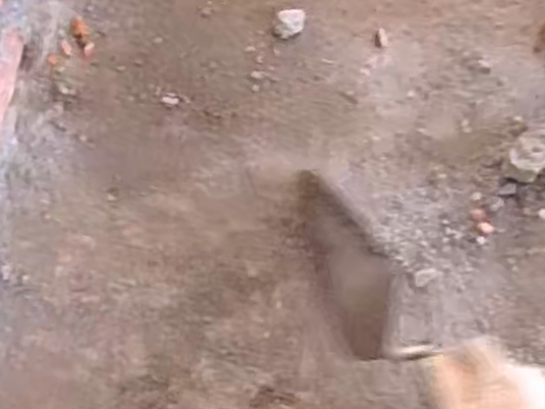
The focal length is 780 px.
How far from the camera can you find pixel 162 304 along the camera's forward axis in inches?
24.56

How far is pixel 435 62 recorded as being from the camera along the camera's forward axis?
2.274 ft

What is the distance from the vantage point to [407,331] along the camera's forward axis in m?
0.61

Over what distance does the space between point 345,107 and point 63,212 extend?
0.837 ft

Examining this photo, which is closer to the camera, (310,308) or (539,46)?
(310,308)

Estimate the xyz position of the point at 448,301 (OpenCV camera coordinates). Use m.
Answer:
(0.141, 0.078, 0.626)

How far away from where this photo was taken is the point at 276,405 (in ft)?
1.97

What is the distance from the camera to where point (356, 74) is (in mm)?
688

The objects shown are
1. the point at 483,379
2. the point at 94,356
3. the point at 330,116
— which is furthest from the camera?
the point at 330,116

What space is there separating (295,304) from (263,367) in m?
0.06

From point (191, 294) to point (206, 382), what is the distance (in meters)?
0.07

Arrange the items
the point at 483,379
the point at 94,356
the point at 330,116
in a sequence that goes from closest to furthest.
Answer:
the point at 483,379 < the point at 94,356 < the point at 330,116

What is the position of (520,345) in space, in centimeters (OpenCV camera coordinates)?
(19.2, 10.9, 60.6)

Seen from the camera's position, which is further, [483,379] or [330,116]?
[330,116]

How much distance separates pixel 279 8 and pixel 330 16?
47 mm

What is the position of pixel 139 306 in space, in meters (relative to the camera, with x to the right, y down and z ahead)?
(-0.106, 0.081, 0.624)

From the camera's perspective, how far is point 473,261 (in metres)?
0.64

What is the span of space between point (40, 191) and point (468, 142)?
1.197 ft

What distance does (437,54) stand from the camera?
695 millimetres

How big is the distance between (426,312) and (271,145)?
19.0 centimetres

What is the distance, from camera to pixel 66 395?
23.66 inches

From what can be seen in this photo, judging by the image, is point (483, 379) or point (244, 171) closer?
point (483, 379)

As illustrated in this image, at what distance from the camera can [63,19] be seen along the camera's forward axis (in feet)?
2.28
